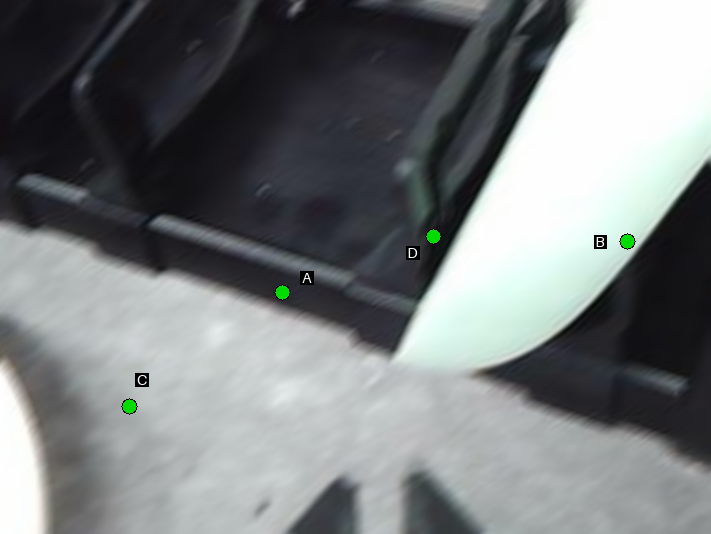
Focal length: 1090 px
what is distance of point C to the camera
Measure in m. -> Around 0.312 m.
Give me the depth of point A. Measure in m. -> Around 0.312 m.
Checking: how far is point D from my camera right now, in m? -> Around 0.264 m.
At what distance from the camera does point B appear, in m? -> Around 0.177 m.
